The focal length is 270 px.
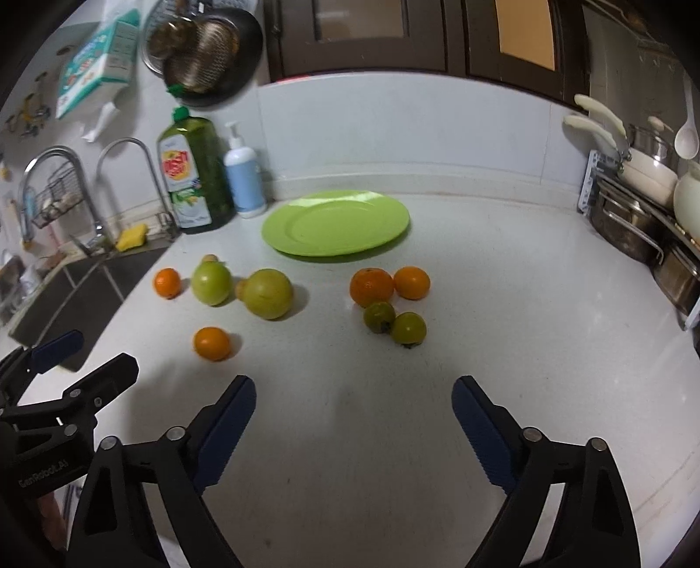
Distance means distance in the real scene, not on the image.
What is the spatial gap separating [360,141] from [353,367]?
42.8 cm

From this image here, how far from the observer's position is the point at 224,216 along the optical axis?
1.486 ft

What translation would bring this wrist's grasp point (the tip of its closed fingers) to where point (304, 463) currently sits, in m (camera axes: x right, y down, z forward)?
(-0.035, 0.076, 0.030)

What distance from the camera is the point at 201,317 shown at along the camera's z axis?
0.274m

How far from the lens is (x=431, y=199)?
0.483 meters

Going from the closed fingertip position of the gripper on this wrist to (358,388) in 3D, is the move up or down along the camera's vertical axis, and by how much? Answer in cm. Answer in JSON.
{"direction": "down", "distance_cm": 3.2}

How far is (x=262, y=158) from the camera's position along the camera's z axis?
475mm

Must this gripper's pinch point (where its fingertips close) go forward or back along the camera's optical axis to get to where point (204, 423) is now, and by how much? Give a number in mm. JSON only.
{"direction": "back", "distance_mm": 58}

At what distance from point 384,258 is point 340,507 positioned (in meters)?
0.277

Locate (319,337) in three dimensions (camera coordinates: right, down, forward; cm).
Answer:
(-3.2, 3.4, 24.6)

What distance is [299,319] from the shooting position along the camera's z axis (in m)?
0.265

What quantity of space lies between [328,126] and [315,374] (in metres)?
0.445

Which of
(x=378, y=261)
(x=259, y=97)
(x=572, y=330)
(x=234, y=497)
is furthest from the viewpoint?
(x=259, y=97)

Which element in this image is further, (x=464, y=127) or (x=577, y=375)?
(x=464, y=127)

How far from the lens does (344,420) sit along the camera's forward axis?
184 millimetres

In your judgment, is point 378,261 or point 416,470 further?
point 378,261

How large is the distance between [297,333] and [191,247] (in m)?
0.309

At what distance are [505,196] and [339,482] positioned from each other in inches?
22.95

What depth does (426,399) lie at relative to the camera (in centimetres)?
19.1

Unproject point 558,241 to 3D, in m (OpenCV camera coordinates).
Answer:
(0.357, -0.103, 0.362)

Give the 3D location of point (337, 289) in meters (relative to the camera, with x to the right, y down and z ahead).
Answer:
(-0.018, -0.012, 0.296)

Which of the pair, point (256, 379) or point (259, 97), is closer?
point (256, 379)

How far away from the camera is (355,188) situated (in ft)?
1.653

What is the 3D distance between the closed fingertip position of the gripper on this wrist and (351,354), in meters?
0.101

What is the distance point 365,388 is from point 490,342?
0.124m

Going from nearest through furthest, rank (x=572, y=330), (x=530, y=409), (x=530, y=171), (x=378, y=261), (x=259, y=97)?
1. (x=530, y=409)
2. (x=572, y=330)
3. (x=378, y=261)
4. (x=259, y=97)
5. (x=530, y=171)

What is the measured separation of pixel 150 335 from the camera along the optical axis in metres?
0.255
